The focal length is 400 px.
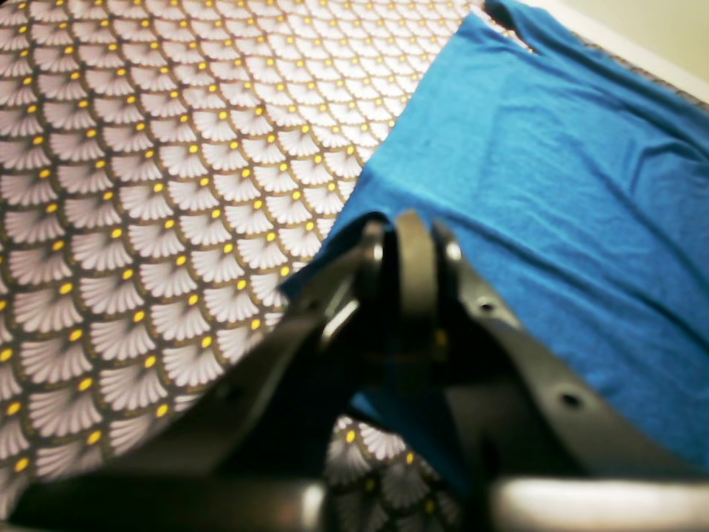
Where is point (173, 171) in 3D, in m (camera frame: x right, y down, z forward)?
(-0.123, -0.065, 0.291)

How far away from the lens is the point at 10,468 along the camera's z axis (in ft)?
0.649

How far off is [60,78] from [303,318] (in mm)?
334

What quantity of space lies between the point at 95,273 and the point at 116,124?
116 mm

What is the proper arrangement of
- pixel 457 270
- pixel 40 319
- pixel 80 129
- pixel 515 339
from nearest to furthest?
pixel 515 339 → pixel 457 270 → pixel 40 319 → pixel 80 129

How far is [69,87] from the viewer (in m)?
0.308

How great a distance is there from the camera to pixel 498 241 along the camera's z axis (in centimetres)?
31.7

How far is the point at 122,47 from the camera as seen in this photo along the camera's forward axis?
33.7cm

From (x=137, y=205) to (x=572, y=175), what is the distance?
1.241 feet

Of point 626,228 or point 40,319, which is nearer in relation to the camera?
point 40,319

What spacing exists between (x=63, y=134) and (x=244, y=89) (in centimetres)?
13.0

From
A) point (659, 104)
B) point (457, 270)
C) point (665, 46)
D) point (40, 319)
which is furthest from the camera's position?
point (665, 46)

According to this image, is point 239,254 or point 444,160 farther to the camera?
point 444,160

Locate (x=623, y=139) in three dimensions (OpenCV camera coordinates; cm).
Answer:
(31.1, -14.7, 43.1)

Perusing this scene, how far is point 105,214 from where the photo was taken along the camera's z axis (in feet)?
0.871

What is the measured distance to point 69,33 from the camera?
0.333 metres

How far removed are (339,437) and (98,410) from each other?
0.406 feet

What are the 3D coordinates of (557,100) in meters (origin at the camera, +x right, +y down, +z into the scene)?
(0.233, -0.190, 0.437)

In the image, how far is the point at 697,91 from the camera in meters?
0.556

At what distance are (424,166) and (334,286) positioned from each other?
0.270m

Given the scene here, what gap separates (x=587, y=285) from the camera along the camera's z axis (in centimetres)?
31.8

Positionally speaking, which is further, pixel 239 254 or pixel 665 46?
pixel 665 46

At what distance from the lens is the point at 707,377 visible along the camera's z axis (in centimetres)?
30.5
